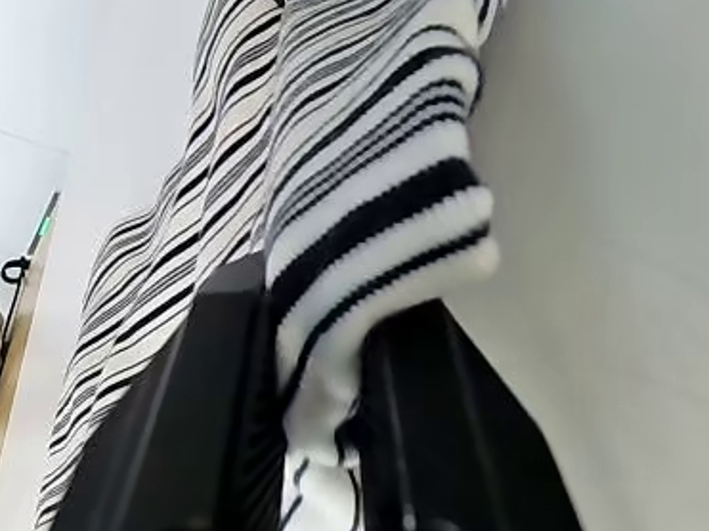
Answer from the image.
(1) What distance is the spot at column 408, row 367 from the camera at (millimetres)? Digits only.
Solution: 62
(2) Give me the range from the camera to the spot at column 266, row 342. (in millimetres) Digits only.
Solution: 65
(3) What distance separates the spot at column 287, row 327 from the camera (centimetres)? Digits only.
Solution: 6.9
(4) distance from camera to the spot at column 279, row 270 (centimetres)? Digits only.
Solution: 7.2
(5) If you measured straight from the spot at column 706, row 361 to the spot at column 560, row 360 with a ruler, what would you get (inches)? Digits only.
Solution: 1.1
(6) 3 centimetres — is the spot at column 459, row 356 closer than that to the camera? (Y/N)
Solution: N
